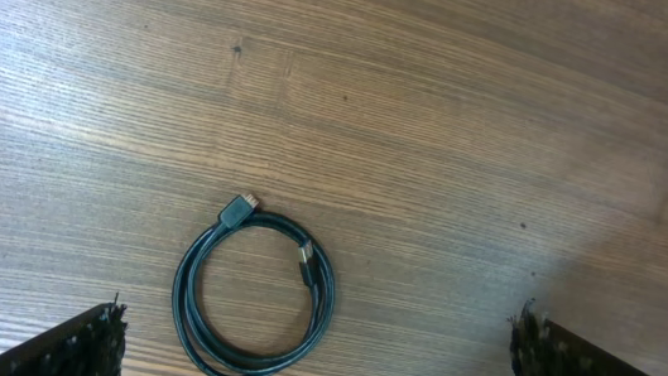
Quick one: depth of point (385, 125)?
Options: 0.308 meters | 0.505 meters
0.308 meters
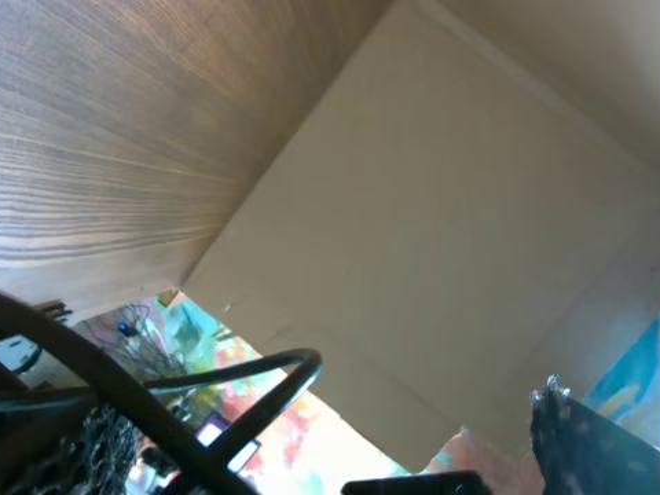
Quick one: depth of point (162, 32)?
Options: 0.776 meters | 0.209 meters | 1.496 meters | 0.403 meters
0.403 meters
